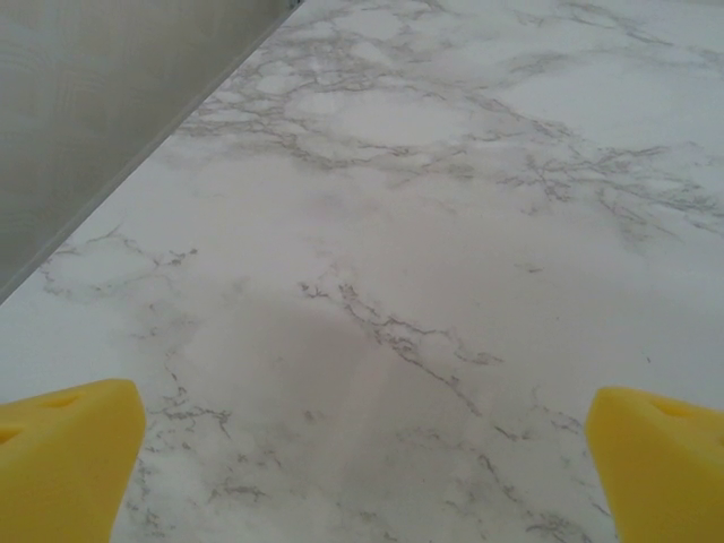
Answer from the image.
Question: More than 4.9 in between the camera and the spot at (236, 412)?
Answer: yes

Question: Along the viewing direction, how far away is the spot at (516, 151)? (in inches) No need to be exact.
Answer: 10 in

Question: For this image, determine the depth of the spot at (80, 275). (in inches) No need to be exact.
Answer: 9 in

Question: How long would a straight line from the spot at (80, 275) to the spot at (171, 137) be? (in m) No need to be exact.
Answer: 0.11 m

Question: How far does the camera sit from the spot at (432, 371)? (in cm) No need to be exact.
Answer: 19 cm

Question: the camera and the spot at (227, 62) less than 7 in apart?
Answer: no

